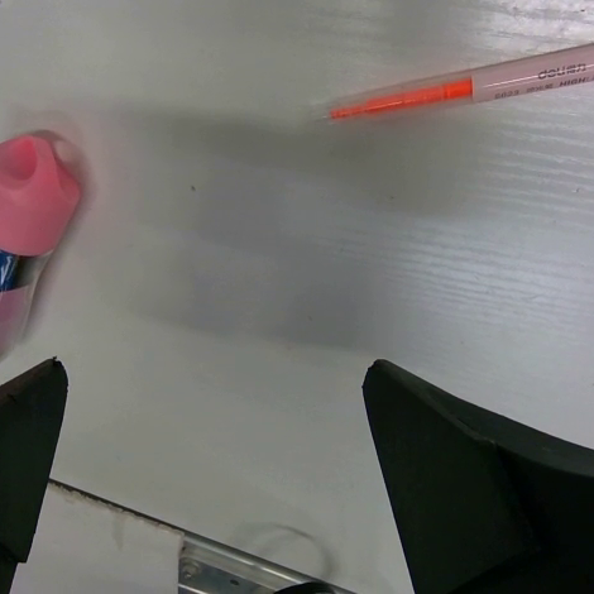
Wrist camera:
Hey, is the orange-and-white highlighter pen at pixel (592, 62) within 10 inches of your fingertips right now? Answer: yes
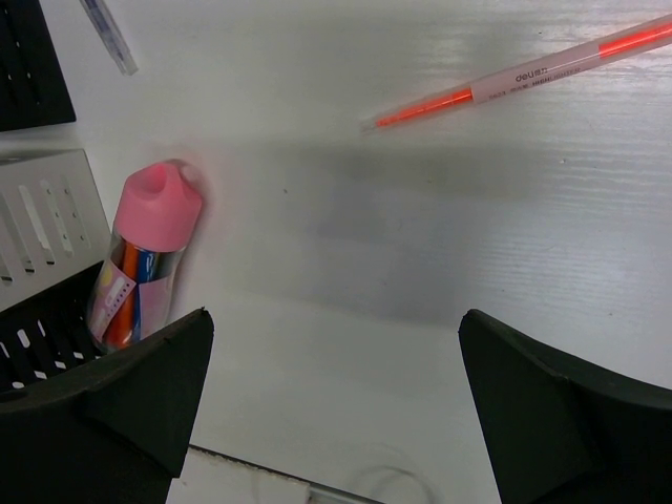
Hey, is the orange-and-white highlighter pen within 8.5 inches of your fingertips right now? Answer: yes
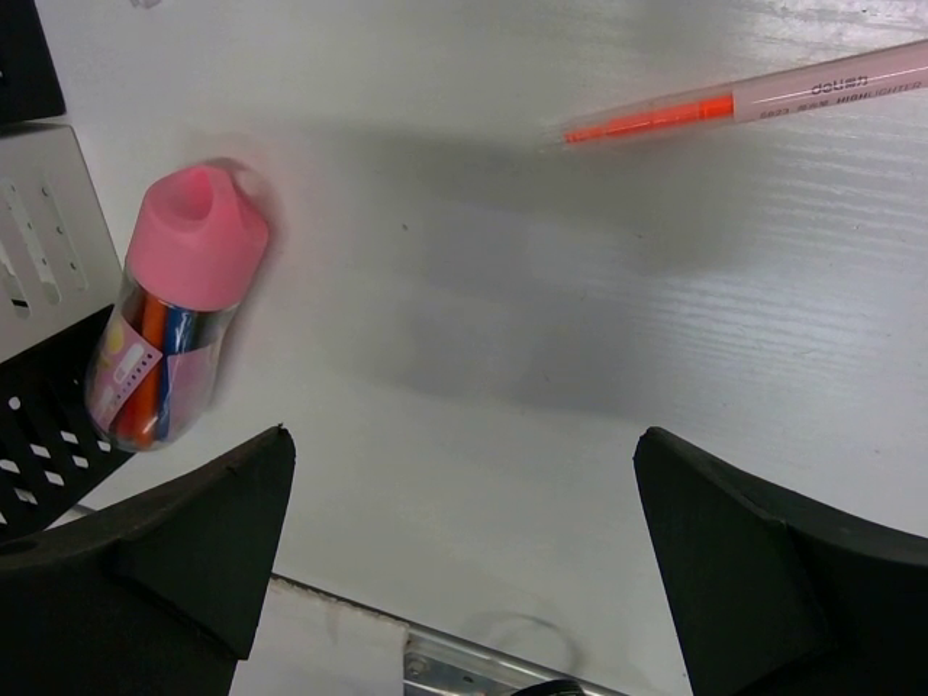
Hey, is the orange-and-white highlighter pen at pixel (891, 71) within 3.5 inches of your fingertips right now? Answer: no
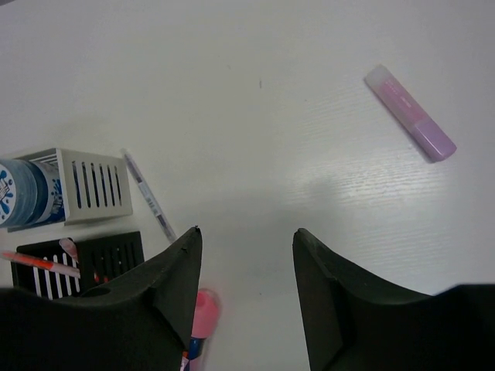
Hey, is the lilac highlighter within 6 inches of your fingertips right now? Answer: no
